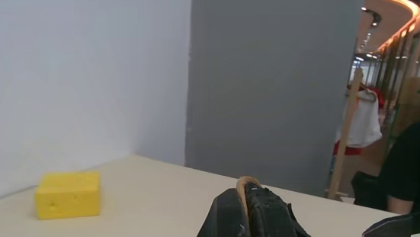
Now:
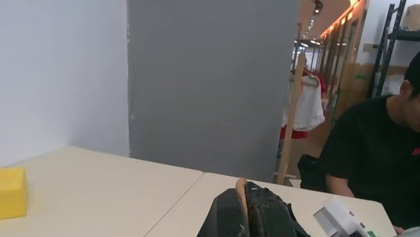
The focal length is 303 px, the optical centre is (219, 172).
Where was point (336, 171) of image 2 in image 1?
[395, 191]
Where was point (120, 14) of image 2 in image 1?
[184, 34]
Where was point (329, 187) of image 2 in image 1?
[386, 206]
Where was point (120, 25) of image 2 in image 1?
[183, 44]
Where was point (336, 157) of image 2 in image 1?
[395, 175]
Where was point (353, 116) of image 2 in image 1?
[415, 133]
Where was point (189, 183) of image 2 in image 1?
hidden
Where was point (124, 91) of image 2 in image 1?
[183, 104]
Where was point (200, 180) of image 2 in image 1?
hidden
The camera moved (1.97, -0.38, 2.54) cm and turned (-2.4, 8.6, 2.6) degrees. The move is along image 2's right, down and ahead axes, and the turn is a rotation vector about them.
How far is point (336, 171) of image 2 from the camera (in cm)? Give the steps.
Same point in image 1: (395, 191)
Lens distortion: small
Corrected for the turn = (395, 191) rotated by (2.4, -8.6, -2.6) degrees = (339, 171)
Disparity in x = 339 - 336 = 3 px, too small to triangulate
Depth by eye ≈ 93.2 cm
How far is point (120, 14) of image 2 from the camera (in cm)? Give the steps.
Same point in image 1: (184, 34)
Lens distortion: small
Corrected for the turn = (184, 34) rotated by (2.4, -8.6, -2.6) degrees = (129, 17)
Disparity in x = 129 - 120 = 9 px, too small to triangulate
Depth by eye ≈ 93.7 cm
